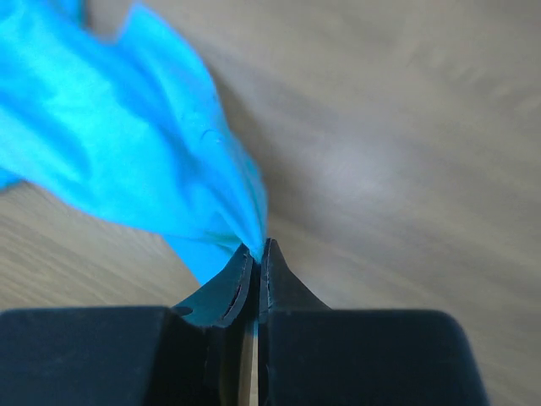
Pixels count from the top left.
Measured from the camera, the spot at column 481, row 81 is 24.1 cm away.
Measured from the camera, the spot at column 348, row 219 is 25.8 cm away.
Measured from the camera, the spot at column 176, row 215 is 20.6 cm away.
Measured from the camera, the spot at column 300, row 226 is 26.2 cm away.
Measured from the camera, the spot at column 136, row 153 is 20.9 cm away.
Measured from the camera, the spot at column 275, row 151 is 25.9 cm away.
The range from the camera to the spot at column 78, row 219 is 27.7 cm.
As the crow flies, the spot at column 78, row 219 to the spot at column 300, row 226 is 18.5 cm.
